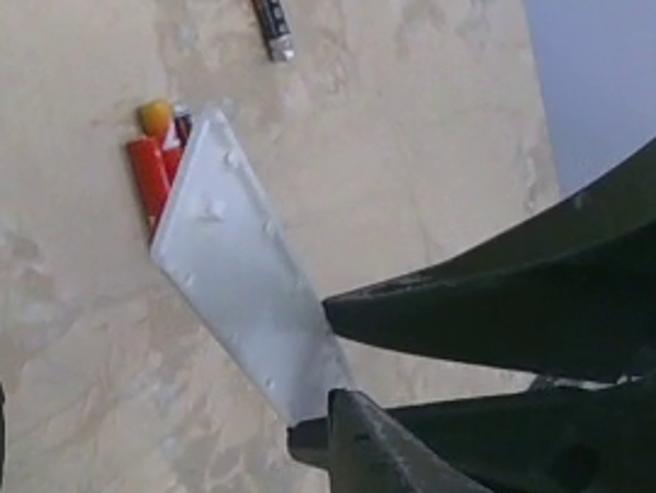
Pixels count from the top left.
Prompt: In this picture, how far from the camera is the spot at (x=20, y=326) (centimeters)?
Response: 27.4 centimeters.

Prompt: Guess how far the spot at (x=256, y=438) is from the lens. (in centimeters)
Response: 36.9 centimeters.

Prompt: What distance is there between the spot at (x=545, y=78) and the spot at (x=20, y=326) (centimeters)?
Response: 53.2 centimeters.

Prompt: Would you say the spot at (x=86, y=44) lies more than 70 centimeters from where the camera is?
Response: No.

